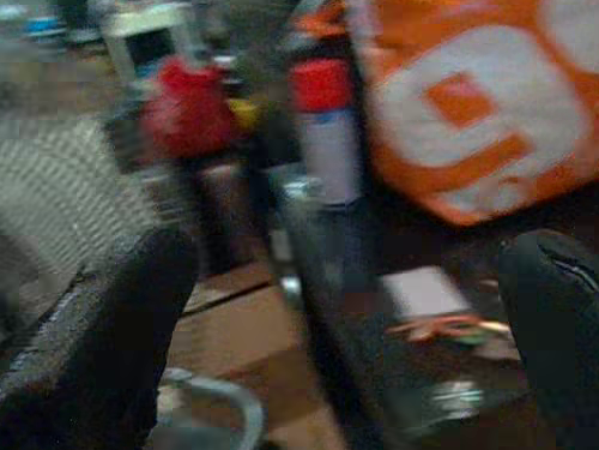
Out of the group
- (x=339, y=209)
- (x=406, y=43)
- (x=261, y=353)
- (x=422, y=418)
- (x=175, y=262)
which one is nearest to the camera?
(x=175, y=262)

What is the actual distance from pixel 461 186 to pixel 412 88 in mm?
132

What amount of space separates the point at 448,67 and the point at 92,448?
0.52m

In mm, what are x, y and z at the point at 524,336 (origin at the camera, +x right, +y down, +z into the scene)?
(43, 21, 92)

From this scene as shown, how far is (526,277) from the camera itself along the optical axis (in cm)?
8.8

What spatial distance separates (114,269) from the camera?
0.08 meters

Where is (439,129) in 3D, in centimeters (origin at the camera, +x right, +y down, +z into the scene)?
(15.5, -10.6, 53.6)

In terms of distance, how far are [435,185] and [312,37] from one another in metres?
0.28

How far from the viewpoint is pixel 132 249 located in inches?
3.27

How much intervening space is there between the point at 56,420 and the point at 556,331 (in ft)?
0.25

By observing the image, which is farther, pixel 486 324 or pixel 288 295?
pixel 288 295

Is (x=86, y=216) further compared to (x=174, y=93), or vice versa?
(x=174, y=93)

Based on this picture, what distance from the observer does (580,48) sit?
0.51 meters

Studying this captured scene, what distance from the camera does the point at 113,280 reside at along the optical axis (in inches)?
2.93

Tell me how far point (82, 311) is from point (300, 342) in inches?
36.19

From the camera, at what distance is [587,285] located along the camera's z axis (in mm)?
74

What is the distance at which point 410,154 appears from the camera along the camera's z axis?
1.891ft

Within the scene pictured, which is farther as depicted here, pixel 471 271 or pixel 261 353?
pixel 261 353

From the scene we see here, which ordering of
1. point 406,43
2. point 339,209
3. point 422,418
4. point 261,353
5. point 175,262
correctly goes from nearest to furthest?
point 175,262 → point 422,418 → point 406,43 → point 339,209 → point 261,353

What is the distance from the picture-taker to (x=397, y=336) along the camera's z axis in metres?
0.48

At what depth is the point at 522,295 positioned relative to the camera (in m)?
0.09

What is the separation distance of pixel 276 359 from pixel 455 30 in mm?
680

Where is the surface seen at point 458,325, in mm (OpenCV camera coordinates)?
(154, 98, 470)
